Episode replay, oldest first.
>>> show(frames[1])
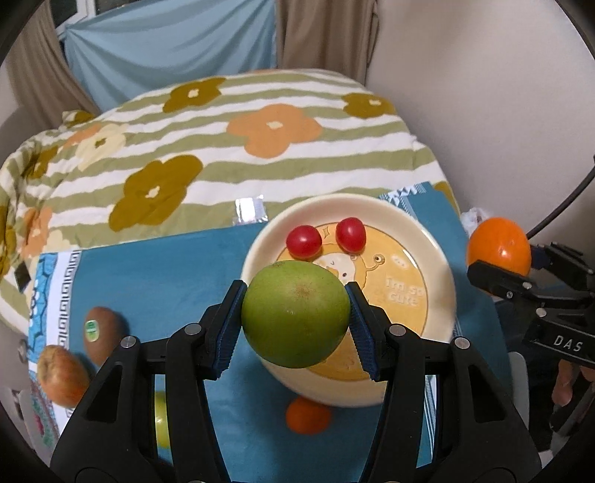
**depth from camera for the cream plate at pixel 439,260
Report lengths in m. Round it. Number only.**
0.20

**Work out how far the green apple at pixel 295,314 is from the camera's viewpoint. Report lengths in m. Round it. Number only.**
0.08

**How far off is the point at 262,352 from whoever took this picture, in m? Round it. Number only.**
0.09

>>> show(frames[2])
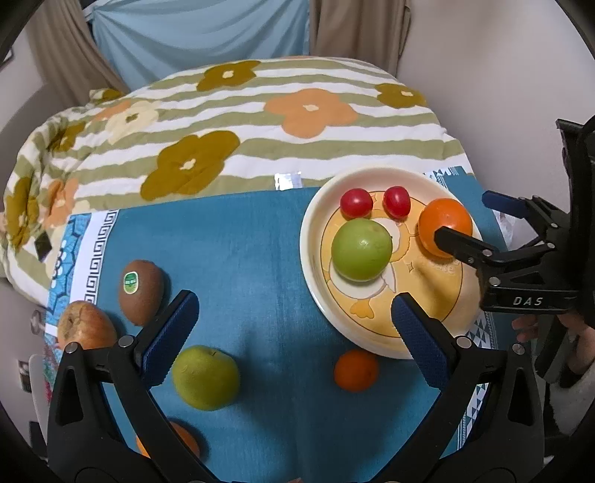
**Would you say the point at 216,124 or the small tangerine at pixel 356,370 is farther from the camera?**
point at 216,124

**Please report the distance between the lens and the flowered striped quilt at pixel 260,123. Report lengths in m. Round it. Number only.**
0.62

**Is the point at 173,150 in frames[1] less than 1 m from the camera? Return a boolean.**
True

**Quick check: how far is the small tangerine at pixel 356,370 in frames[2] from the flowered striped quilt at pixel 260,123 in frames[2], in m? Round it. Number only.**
0.65

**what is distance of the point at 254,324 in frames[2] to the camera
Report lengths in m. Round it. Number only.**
0.19

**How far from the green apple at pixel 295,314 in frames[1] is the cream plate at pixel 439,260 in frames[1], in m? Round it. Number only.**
0.19

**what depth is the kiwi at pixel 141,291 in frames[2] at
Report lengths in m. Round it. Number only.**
0.17

